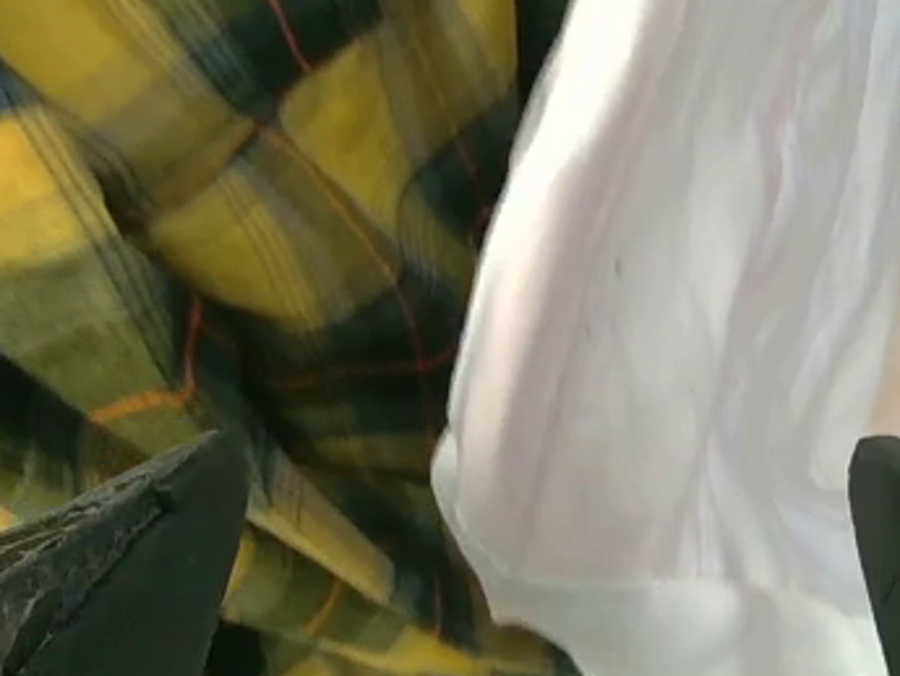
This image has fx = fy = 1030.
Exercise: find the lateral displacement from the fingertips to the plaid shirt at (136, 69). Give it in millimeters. left by 102
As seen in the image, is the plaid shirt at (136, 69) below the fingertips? no
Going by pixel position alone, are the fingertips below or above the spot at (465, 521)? above
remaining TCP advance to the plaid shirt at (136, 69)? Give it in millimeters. 123
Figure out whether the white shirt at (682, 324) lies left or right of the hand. right
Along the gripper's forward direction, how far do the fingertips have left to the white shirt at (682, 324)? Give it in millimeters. 46
